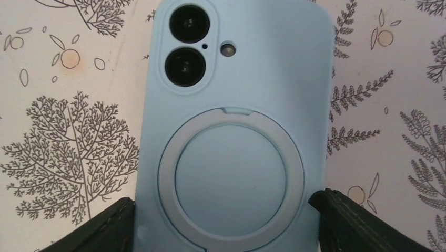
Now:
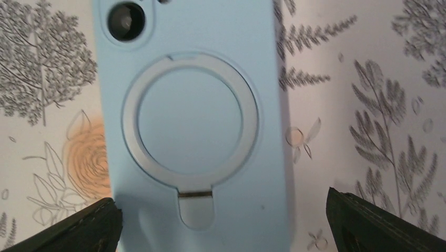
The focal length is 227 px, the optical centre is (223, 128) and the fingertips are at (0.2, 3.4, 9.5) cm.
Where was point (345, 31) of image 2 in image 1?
[385, 86]
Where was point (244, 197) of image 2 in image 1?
out of view
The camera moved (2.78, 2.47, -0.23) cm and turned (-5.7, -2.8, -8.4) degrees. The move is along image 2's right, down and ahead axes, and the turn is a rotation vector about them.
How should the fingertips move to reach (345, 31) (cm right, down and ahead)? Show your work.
Same point in image 1: (385, 86)
Lens distortion: small
Corrected for the turn = (385, 86) rotated by (5.7, 2.8, 8.4) degrees = (412, 87)
Parallax in x = 412 - 345 = 67 px
Pixels from centre = 412 - 223 = 189 px
Depth = (focal length · move right - pixels from centre · move ahead) / parallax = (227 · 2.78 - 189 · (-0.23)) / 67 = (631.06 - (-43.47)) / 67 = 674.53 / 67 = 10.1 cm
Right of the camera = (x - centre x) · depth / focal length = (345 - 223) · 10.1 / 227 = 5.4 cm
Down from the camera = (y - centre y) · depth / focal length = (31 - 128) · 10.1 / 227 = -4.3 cm
From the fingertips = (right, down, depth) - fingertips = (5.4, -4.3, 10.1) - (0.2, 3.4, 9.5) = (5.2, -7.7, 0.6) cm
Between the fingers? no
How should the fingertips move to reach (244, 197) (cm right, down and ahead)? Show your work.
Same point in image 1: out of view, so can't triangulate
Depth ≈ 9.9 cm
Right of the camera = (x - centre x) · depth / focal length = (244 - 223) · 9.9 / 227 = 0.9 cm
Down from the camera = (y - centre y) · depth / focal length = (197 - 128) · 9.9 / 227 = 3.0 cm
From the fingertips = (right, down, depth) - fingertips = (0.9, 3.0, 9.9) - (0.2, 3.4, 9.5) = (0.7, -0.4, 0.4) cm
Between the fingers? yes
